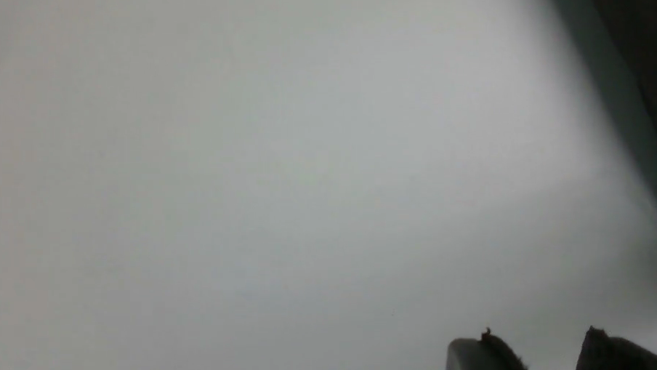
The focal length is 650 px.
Prompt: Give the depth of the spot at pixel <527, 362> relative to the camera.
Response: The camera is 12.4 in from the spot at pixel <527, 362>.

Prompt: What's the z-distance of the spot at pixel <567, 9> from the camera?
Response: Approximately 14.4 in.

Prompt: how about the spot at pixel <336, 216>, is it farther than 20 in from the camera
Answer yes or no.
Response: no

Prompt: Estimate the true distance between the spot at pixel <218, 59> and the spot at pixel <275, 118>.
Response: I'd say 1.5 in.

